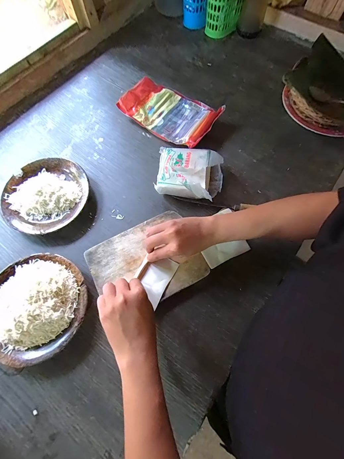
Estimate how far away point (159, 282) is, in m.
0.415
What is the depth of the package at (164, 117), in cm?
57.3
